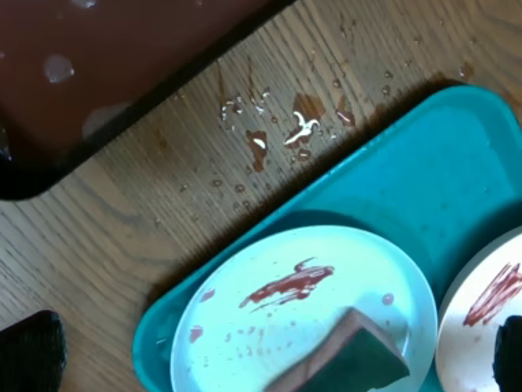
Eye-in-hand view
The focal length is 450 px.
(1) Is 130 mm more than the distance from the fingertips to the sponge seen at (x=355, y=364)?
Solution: No.
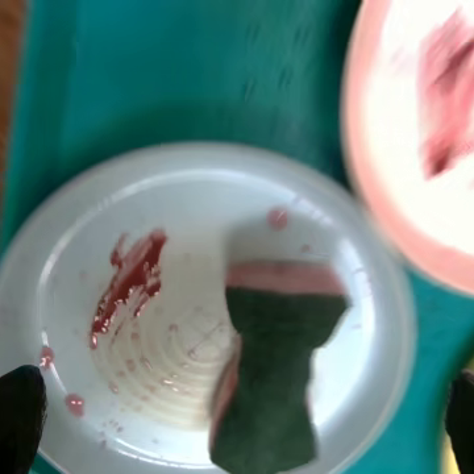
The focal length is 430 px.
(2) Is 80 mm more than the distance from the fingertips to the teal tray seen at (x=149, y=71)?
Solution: No.
